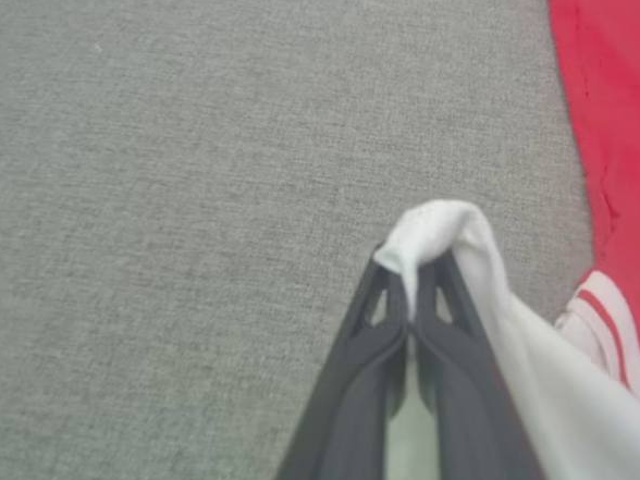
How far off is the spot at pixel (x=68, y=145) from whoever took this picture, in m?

0.214

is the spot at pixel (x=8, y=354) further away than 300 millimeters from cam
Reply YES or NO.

NO.

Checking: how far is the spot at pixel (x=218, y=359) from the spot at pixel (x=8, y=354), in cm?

5.9

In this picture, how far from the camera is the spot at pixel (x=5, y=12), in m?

0.276

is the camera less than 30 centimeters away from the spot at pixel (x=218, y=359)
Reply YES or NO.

YES.

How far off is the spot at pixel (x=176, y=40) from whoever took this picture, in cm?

24.9

